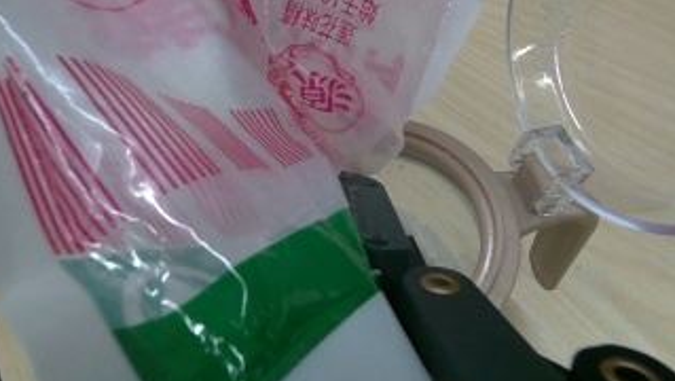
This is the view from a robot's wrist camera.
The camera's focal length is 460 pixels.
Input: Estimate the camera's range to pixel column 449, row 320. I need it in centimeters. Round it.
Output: roughly 7 cm
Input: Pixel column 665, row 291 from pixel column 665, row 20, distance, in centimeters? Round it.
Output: roughly 19 cm
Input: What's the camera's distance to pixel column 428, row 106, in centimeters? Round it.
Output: roughly 28 cm
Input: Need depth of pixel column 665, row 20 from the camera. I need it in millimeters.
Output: roughly 304 mm
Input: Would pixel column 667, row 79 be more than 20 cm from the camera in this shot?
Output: yes
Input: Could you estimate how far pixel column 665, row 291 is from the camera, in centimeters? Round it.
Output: roughly 21 cm
